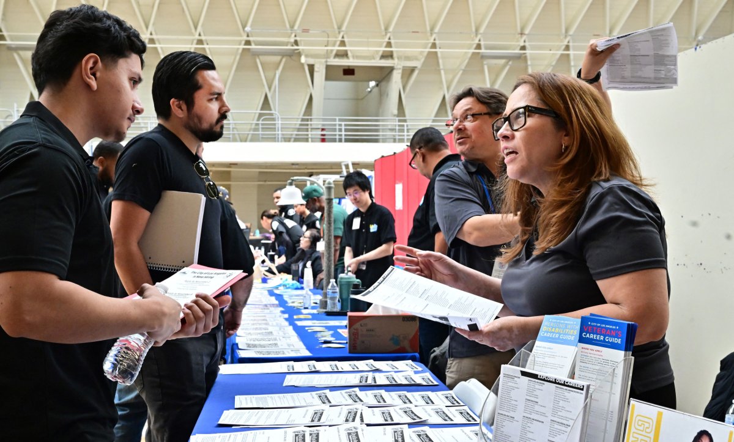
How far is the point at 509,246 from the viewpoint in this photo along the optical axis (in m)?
2.15

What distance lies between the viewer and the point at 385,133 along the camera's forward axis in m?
17.7

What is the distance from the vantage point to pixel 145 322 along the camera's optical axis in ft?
3.57

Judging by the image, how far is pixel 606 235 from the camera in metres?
1.14

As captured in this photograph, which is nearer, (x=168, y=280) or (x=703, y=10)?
(x=168, y=280)

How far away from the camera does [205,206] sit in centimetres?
201

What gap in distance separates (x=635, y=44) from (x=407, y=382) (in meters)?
1.20

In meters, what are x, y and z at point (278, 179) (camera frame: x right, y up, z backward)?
(-2.91, 1.36, -19.27)

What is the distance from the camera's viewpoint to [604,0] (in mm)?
17188

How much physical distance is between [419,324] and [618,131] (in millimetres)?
1993

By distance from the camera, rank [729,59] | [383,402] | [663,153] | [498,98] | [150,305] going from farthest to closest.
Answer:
1. [663,153]
2. [729,59]
3. [498,98]
4. [383,402]
5. [150,305]

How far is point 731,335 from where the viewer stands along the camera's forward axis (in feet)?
9.19

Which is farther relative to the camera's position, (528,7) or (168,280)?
(528,7)

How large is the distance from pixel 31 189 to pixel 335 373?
1.34 metres

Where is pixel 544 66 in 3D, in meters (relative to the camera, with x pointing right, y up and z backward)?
(5.40, 4.72, -17.95)

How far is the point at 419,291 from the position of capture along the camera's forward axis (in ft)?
4.77

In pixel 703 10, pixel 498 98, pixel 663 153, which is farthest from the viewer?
pixel 703 10

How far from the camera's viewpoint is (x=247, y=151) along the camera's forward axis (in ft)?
50.6

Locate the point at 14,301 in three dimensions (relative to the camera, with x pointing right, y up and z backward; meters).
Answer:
(-0.55, -0.13, -0.93)

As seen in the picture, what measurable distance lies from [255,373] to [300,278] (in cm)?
408

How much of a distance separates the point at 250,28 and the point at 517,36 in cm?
774

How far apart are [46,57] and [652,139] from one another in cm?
316

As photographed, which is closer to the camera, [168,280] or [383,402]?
[168,280]
